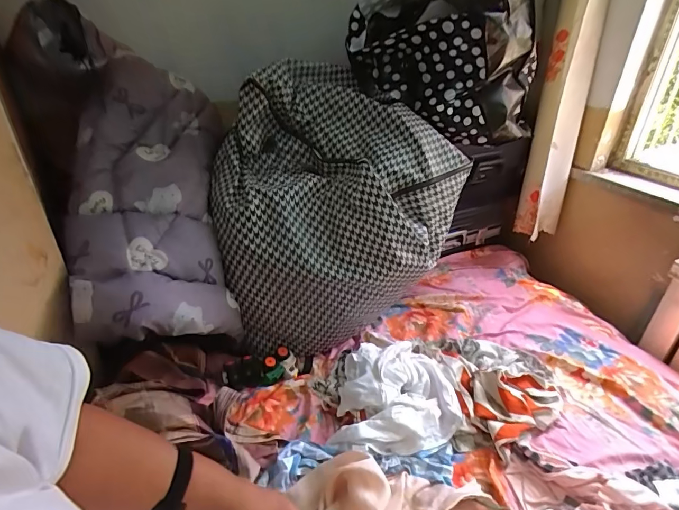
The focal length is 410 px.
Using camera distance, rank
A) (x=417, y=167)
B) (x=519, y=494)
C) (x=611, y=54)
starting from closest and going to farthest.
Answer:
(x=519, y=494)
(x=417, y=167)
(x=611, y=54)

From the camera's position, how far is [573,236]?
154.5 cm

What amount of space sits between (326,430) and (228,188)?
2.178 ft

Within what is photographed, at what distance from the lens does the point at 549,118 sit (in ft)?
4.564

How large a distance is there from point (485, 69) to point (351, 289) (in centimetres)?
68.2

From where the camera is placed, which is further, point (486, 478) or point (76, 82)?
point (76, 82)

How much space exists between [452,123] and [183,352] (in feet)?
3.242

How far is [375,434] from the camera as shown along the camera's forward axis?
0.928 meters

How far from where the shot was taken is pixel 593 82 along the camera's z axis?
1.376 meters

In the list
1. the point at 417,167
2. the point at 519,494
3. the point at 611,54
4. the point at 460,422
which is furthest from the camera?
the point at 611,54

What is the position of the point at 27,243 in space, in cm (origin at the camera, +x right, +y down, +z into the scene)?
(-60.5, -2.2, 78.7)

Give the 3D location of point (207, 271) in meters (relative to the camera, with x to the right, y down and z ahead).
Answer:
(-0.321, 0.041, 0.990)

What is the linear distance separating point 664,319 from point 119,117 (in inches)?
67.01

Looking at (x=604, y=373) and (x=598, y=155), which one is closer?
(x=604, y=373)

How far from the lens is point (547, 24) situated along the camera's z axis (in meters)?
1.473

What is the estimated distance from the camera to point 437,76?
1.165 meters

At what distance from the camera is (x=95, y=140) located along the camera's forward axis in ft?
3.444

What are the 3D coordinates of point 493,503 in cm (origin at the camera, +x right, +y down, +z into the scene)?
(32.0, 51.6, 84.4)

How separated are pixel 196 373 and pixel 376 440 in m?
0.507

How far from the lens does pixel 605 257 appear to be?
147.0cm

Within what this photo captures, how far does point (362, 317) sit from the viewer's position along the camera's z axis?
1.142 metres

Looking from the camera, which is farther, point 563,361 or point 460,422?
point 563,361

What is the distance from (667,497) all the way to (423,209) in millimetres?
804
